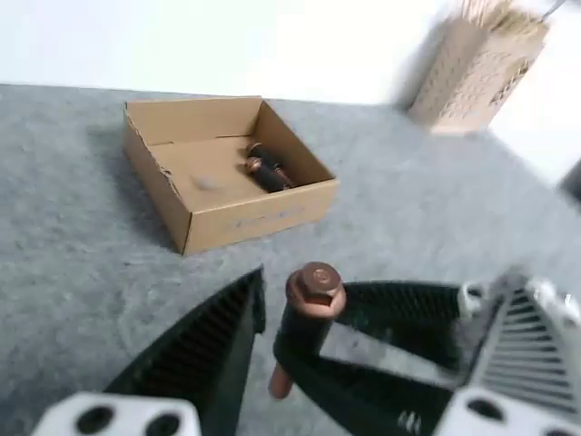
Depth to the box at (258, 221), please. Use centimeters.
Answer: 35.2 centimeters
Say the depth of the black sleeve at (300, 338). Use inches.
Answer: 4.9 inches
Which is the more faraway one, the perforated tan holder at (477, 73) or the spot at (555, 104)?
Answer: The spot at (555, 104)
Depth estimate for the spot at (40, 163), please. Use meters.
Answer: 0.359 meters
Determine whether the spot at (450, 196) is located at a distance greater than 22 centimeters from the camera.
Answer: Yep
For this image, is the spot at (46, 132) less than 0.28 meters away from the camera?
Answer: Nope
